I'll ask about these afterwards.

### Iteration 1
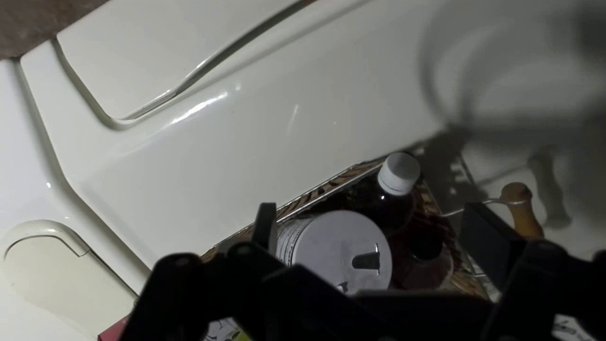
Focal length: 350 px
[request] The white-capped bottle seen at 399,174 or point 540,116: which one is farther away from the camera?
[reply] point 540,116
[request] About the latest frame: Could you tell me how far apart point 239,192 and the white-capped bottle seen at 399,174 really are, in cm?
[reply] 22.4
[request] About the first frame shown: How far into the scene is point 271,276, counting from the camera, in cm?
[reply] 9.5

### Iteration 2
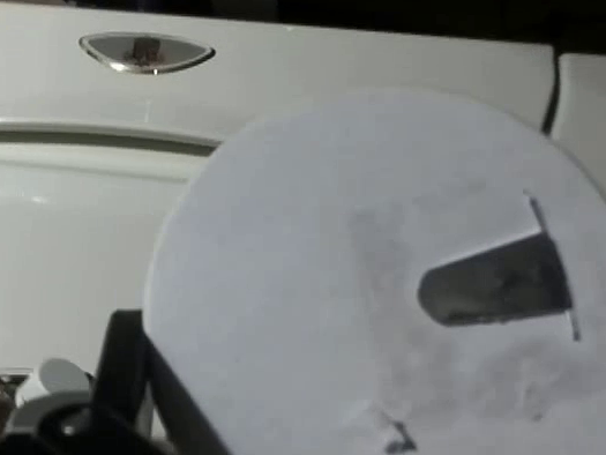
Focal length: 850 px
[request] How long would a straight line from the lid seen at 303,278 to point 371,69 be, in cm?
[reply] 45.8
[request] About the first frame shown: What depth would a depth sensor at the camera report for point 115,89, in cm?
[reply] 39.9
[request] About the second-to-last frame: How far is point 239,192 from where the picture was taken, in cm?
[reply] 43.4
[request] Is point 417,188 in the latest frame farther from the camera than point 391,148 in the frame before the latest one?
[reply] no
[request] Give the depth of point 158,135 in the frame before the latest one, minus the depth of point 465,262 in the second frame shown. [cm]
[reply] 25.1
